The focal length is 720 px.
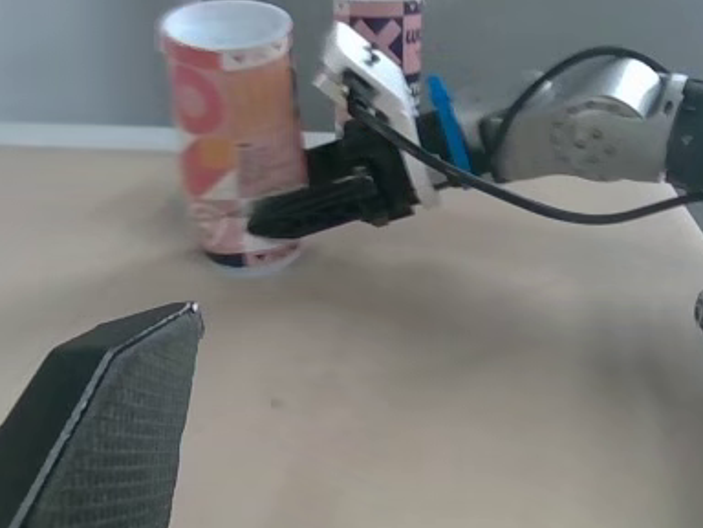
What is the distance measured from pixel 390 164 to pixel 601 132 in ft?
0.37

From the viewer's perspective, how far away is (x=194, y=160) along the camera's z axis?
418 mm

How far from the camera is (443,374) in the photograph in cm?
35.2

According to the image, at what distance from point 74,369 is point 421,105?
0.44 metres

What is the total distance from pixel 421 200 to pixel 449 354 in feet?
0.30

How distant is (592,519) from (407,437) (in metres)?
0.08

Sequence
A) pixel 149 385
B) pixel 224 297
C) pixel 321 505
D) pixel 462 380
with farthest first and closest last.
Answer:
pixel 224 297
pixel 462 380
pixel 321 505
pixel 149 385

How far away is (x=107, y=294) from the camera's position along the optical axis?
451 millimetres

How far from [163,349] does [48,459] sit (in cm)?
2.6

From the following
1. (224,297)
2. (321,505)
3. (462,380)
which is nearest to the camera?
(321,505)

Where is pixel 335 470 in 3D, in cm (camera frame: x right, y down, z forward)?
(-0.6, 8.4, 29.2)

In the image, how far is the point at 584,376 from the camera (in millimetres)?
347

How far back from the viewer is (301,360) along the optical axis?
371 mm

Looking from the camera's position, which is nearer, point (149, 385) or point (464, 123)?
point (149, 385)

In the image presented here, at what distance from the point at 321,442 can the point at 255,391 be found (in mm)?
53

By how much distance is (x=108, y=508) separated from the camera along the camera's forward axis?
0.07 metres

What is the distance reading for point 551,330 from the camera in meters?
0.39

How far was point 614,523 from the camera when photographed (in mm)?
260

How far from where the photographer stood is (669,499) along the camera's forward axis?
0.27 metres

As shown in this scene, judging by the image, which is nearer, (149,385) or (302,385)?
(149,385)

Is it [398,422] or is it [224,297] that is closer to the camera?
[398,422]

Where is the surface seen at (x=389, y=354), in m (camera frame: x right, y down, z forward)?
(0.020, 0.047, 0.373)

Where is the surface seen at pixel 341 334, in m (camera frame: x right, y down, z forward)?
(-0.005, 0.039, 0.394)
